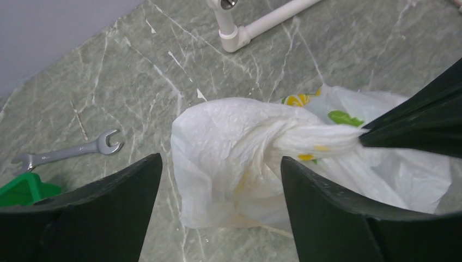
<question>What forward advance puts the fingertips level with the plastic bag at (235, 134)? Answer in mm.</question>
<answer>28</answer>
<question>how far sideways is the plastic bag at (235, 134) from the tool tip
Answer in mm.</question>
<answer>right: 9</answer>
